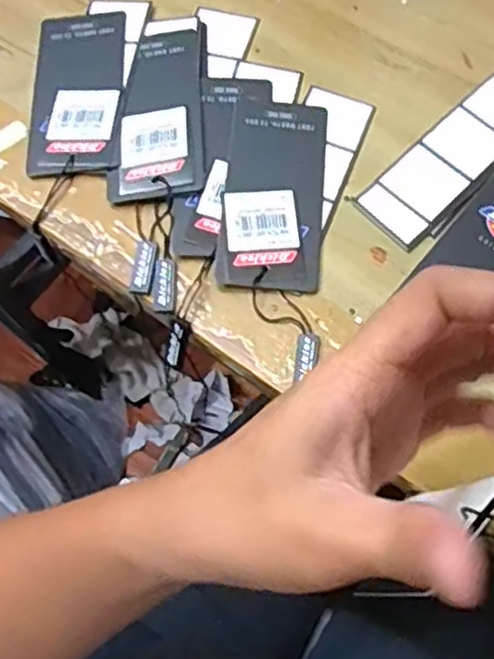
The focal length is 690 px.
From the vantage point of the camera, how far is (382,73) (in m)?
0.37

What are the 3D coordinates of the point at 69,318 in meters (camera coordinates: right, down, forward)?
(-0.322, -0.021, 1.278)

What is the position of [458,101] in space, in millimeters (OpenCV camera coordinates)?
(113, -122, 358)

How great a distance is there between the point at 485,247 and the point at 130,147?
0.19 meters

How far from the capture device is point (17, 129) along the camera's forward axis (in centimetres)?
37.1

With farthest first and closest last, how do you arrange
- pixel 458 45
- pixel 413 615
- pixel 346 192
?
pixel 413 615
pixel 458 45
pixel 346 192

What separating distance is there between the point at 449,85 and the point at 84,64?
0.20 meters

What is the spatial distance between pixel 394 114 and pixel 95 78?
0.534 ft

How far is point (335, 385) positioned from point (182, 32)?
0.29m

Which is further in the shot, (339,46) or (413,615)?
(413,615)

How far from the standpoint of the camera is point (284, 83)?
1.227ft

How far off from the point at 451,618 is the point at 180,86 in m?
0.37

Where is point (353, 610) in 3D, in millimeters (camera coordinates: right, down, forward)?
(78, 205, 509)

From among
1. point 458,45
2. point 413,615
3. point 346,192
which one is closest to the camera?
point 346,192

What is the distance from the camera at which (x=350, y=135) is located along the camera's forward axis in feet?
1.18

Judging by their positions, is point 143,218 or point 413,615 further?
point 413,615

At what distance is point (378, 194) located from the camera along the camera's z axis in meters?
0.34

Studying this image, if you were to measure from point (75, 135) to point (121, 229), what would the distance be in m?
0.06

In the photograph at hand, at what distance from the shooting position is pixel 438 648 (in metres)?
0.45

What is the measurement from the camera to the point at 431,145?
348 mm

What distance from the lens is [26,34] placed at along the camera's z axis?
0.40 meters

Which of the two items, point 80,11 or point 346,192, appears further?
point 80,11

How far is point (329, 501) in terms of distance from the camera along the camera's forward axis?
0.17 metres
